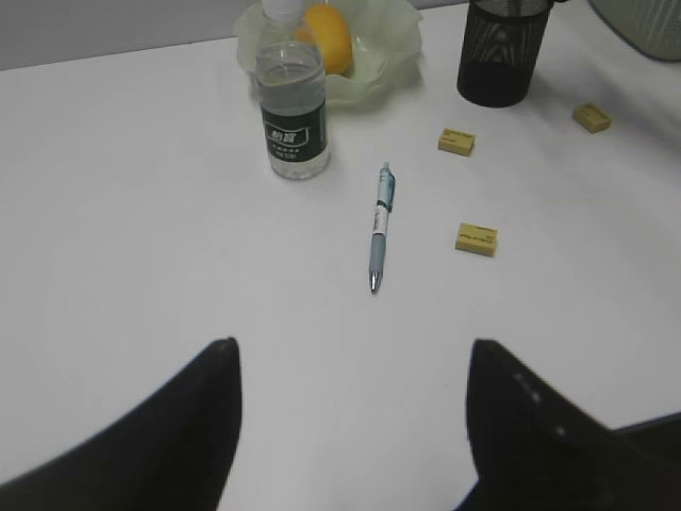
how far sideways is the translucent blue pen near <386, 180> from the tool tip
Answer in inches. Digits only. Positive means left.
-1.5
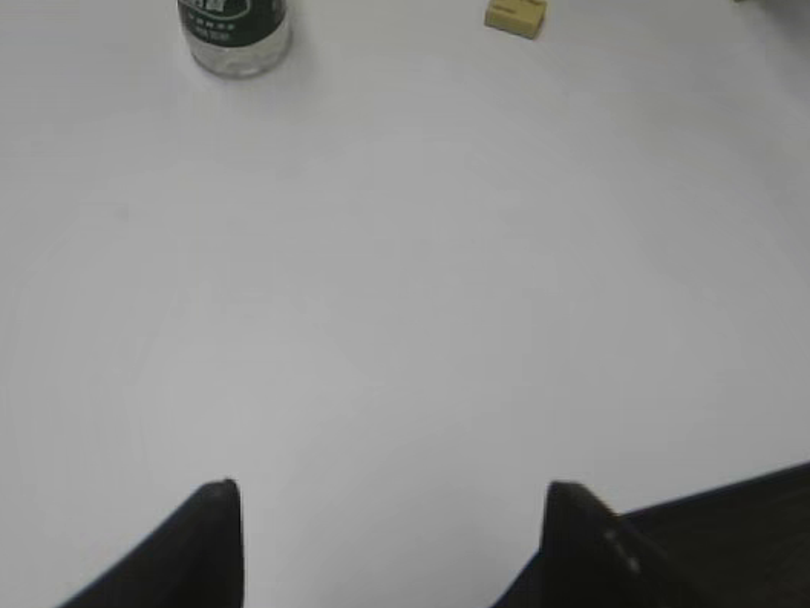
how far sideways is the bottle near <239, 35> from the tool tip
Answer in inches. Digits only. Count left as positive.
3.0
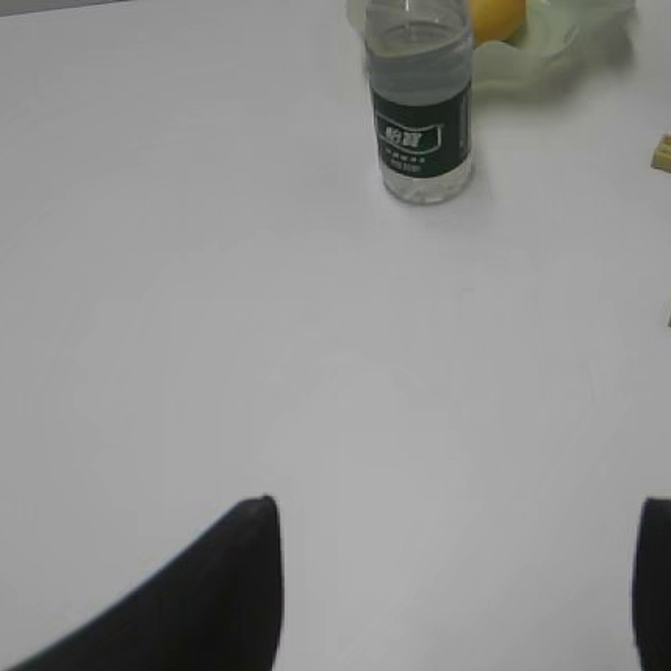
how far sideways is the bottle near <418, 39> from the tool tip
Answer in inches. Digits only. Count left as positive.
0.6
